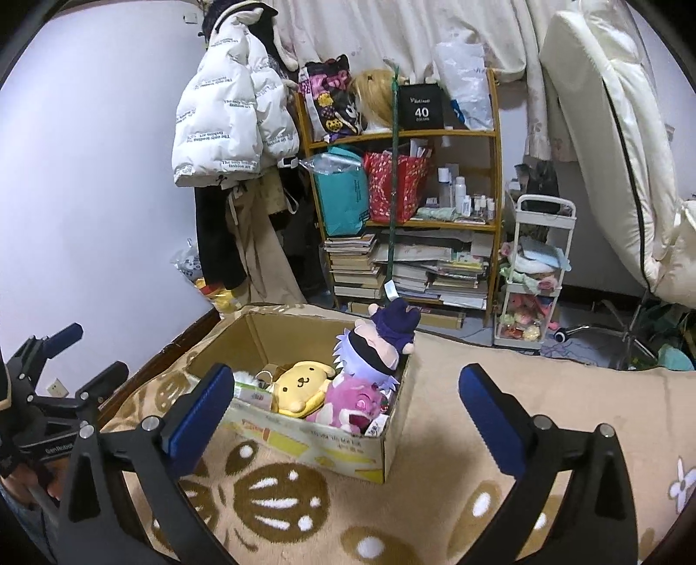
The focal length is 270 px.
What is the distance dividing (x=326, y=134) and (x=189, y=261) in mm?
779

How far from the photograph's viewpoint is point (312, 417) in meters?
0.306

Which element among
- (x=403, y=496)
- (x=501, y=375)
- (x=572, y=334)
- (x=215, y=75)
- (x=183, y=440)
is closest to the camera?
(x=183, y=440)

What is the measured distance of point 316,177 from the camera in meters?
0.900

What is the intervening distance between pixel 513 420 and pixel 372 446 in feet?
0.498

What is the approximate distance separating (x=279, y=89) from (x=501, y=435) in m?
1.037

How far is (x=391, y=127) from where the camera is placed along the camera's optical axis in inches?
31.83

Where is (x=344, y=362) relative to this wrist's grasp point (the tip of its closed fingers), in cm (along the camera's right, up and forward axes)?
(-0.4, -4.4, 15.6)

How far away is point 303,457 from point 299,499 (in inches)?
2.17

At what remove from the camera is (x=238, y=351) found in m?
0.364

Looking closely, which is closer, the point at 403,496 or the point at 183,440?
the point at 183,440

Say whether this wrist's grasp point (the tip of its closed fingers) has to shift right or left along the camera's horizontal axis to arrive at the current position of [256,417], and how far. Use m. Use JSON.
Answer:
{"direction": "left", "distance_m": 0.090}

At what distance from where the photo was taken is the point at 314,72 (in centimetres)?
69.1

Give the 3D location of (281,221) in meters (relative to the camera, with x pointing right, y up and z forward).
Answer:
(-0.281, 0.288, 1.112)

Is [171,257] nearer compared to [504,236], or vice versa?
[504,236]

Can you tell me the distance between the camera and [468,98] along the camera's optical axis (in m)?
0.629

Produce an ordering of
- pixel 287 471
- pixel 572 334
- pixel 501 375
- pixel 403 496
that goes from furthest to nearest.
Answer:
pixel 572 334, pixel 501 375, pixel 287 471, pixel 403 496

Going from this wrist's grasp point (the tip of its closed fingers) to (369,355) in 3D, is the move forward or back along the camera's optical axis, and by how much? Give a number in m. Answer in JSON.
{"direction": "forward", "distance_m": 0.140}

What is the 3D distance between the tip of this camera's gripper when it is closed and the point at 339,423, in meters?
0.137

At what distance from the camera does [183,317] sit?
1156mm

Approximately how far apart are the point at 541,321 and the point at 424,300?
0.493 meters

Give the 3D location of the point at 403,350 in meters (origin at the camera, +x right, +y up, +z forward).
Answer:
(0.057, -0.061, 0.258)

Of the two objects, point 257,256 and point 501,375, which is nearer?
point 501,375

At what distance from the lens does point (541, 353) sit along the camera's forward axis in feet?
2.639

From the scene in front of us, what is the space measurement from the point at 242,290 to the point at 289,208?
41.5 cm

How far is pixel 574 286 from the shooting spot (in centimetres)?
95.4

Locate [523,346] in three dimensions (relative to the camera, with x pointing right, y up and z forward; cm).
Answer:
(66.3, -21.6, 83.0)
